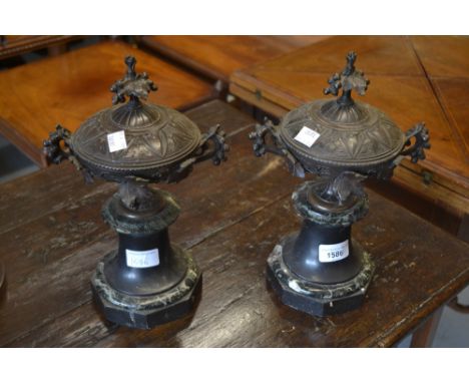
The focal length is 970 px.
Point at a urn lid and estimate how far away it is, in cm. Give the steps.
Position in the image: (134, 132)
Edge pixels: (69, 143), (194, 123)
Size in pixels = sqrt((194 - 69)^2 + (143 - 123)^2) = 127 px
Physical size: about 13.6 cm
Distance from the camera = focal length * physical size / size in pixels = 970 * 13.6 / 127 = 103.9 cm
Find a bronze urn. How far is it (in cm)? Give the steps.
Position in the image: (138, 207)
Edge pixels: (128, 58), (150, 327)
Size in pixels = sqrt((150 - 128)^2 + (327 - 58)^2) = 270 px
Physical size: about 30.3 cm
Distance from the camera = focal length * physical size / size in pixels = 970 * 30.3 / 270 = 108.9 cm
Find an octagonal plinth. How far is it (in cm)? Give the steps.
Position in the image: (144, 262)
Edge pixels: (138, 183), (149, 328)
Size in pixels = sqrt((149 - 138)^2 + (328 - 183)^2) = 145 px
Physical size: about 16.8 cm
Distance from the camera = focal length * physical size / size in pixels = 970 * 16.8 / 145 = 112.4 cm
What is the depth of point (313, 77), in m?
1.65
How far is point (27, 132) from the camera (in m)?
1.56
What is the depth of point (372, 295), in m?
1.18
